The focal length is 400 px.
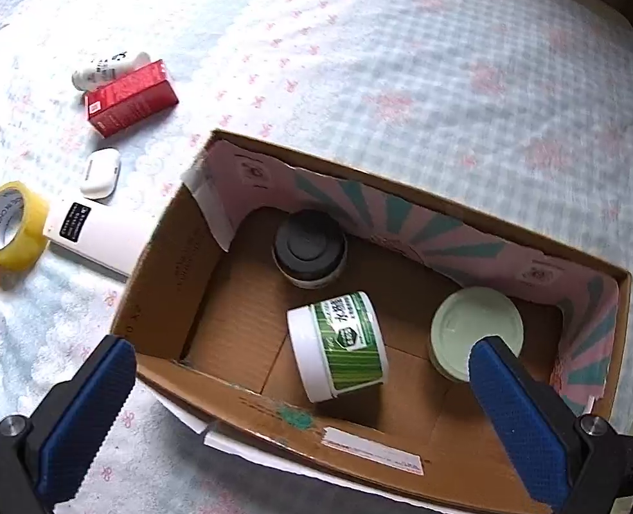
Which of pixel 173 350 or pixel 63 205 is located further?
pixel 63 205

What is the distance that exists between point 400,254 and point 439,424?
14.4 centimetres

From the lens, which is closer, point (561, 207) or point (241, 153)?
point (241, 153)

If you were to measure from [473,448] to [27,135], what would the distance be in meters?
0.630

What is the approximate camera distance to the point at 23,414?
296 millimetres

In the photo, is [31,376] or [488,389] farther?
[31,376]

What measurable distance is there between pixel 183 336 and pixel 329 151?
0.215 meters

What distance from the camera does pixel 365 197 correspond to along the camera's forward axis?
264 millimetres

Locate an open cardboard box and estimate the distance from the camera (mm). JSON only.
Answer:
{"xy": [196, 238], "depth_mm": 288}

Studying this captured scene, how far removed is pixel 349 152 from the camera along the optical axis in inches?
14.34

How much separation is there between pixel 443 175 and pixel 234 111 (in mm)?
226

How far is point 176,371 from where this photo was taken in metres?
0.260

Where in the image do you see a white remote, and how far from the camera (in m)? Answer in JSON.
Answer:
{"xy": [101, 231], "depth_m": 0.353}

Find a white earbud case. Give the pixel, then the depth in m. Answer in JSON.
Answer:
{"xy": [101, 173], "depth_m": 0.368}

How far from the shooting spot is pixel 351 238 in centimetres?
33.2

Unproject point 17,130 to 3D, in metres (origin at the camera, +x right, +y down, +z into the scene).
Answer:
(-0.429, -0.175, 0.424)

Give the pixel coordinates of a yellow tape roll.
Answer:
[11, 235]

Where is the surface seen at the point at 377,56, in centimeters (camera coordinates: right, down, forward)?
(7.1, -22.4, 40.0)

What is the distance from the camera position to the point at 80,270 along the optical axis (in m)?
0.352

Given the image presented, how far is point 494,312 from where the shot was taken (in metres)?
0.264

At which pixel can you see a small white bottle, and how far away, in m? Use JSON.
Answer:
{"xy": [106, 69], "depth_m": 0.387}

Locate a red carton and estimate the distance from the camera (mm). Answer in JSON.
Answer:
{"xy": [131, 97], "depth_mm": 373}

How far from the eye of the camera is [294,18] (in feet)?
1.422
